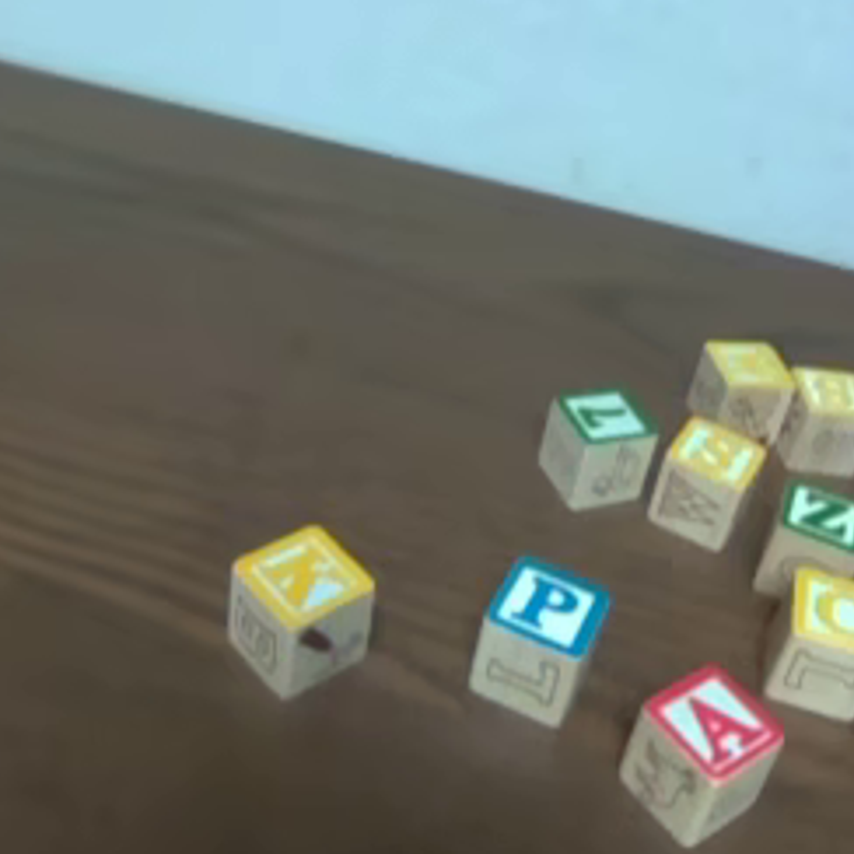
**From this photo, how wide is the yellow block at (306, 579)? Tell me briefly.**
0.027 m

